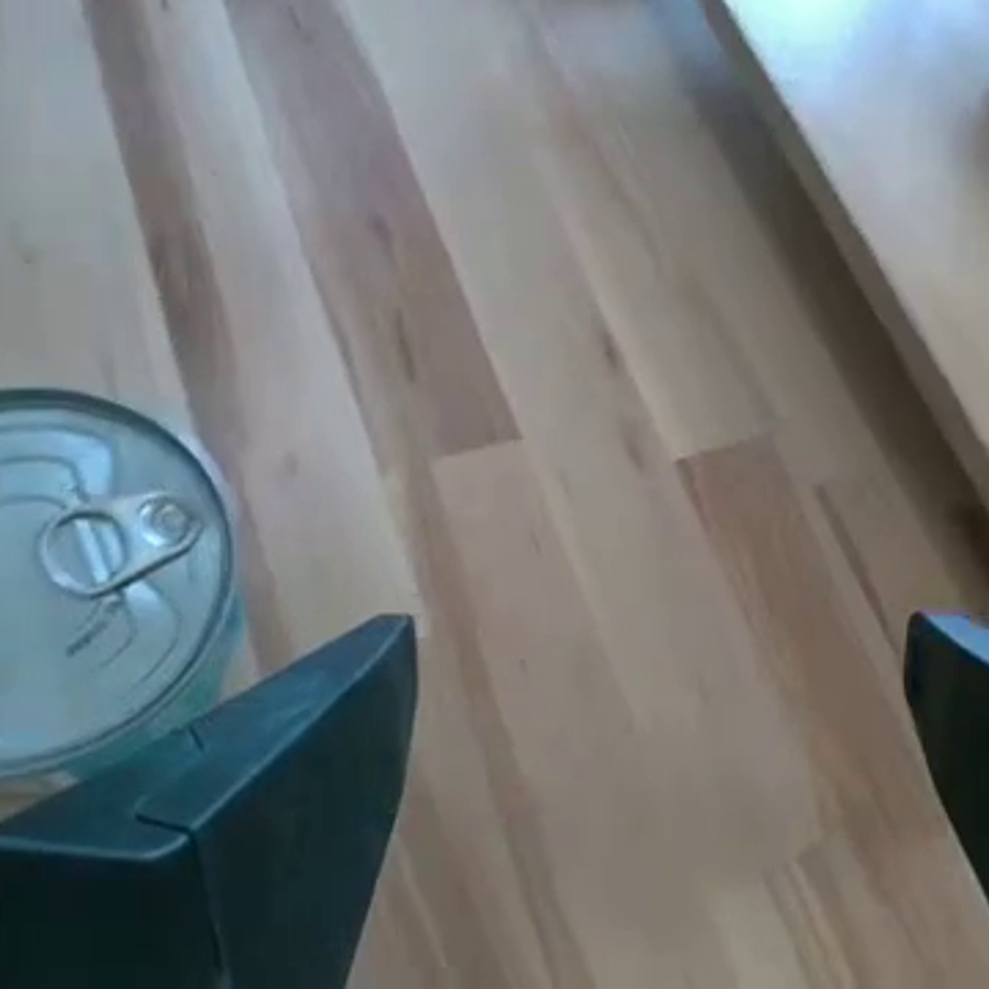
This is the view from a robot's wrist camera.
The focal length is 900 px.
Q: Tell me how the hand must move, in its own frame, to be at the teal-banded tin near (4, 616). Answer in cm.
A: left by 13.1, then down by 3.1, then forward by 6.5
